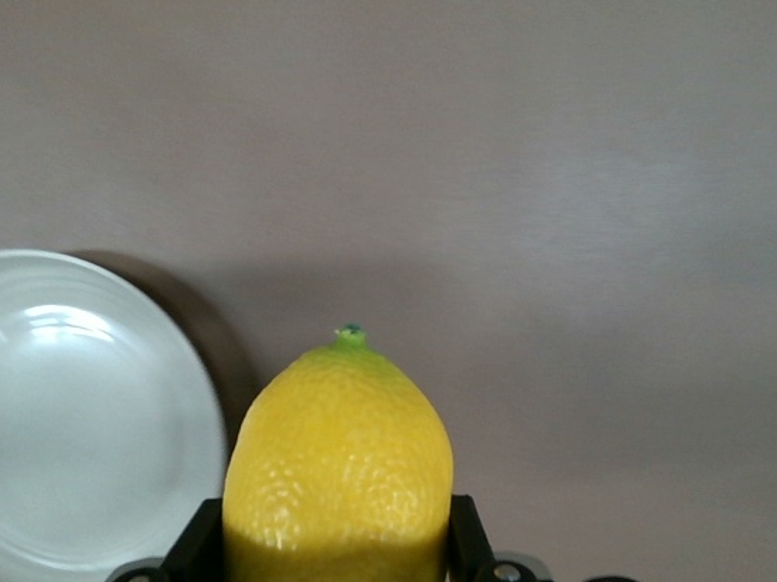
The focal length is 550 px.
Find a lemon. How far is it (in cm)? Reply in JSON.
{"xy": [337, 495], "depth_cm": 12.0}
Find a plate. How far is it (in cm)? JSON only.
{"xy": [75, 443], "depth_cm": 29.2}
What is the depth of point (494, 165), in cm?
27.1
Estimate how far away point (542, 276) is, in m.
0.275
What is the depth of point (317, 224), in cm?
28.1
